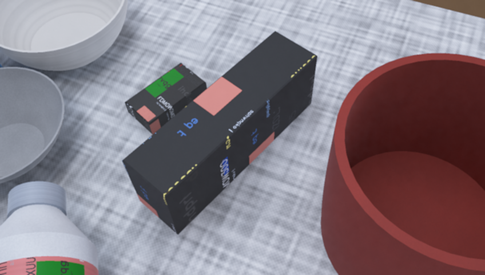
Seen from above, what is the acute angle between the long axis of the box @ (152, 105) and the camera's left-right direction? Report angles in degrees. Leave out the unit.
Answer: 44
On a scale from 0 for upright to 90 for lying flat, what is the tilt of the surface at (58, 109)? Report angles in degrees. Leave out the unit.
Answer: 33
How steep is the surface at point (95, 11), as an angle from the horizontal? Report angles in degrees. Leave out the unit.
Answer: 46
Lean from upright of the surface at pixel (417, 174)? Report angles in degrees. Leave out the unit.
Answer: 90
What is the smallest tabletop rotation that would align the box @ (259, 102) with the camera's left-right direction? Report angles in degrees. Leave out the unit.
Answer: 48
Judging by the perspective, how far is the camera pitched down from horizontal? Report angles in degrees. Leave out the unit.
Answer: 56
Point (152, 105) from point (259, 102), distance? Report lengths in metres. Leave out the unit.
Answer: 0.085
